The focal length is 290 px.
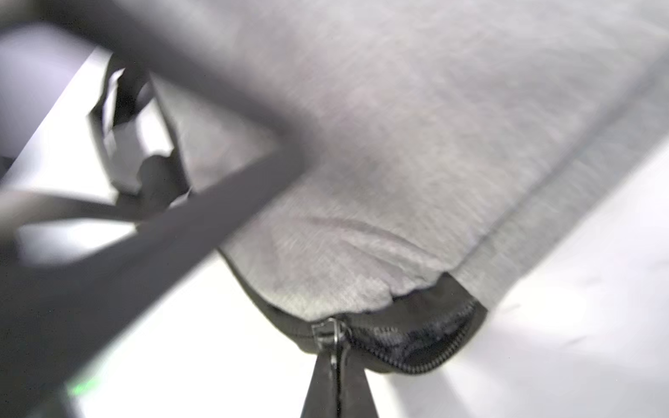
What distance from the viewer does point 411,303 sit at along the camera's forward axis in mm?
118

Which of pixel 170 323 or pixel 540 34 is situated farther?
pixel 170 323

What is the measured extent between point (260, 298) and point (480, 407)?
100 mm

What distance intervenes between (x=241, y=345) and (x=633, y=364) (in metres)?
0.155

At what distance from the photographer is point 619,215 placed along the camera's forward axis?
3.98 inches

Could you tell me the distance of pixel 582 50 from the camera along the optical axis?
9.7 centimetres

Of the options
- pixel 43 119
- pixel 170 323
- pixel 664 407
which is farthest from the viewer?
pixel 43 119

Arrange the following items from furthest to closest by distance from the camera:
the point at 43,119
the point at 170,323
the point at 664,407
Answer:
the point at 43,119 > the point at 170,323 > the point at 664,407

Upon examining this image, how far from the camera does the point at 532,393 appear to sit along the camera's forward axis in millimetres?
100

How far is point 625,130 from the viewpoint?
0.320ft

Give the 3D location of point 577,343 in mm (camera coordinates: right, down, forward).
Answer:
(84, 43, 99)

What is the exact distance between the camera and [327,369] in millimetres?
83

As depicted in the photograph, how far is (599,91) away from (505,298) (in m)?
0.074

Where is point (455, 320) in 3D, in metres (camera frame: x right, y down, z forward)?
(0.047, 0.040, 0.112)

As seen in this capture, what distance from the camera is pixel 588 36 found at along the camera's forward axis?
0.098 m

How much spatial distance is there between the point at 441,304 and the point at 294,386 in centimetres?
7.5

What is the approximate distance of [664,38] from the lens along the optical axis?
0.303 ft

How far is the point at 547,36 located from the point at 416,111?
2.00 inches

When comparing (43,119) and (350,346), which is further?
(43,119)

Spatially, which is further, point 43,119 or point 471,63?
point 43,119

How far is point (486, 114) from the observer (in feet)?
0.339

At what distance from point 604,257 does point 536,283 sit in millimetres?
23

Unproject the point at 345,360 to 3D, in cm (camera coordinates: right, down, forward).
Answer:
(0.3, 4.3, 8.7)
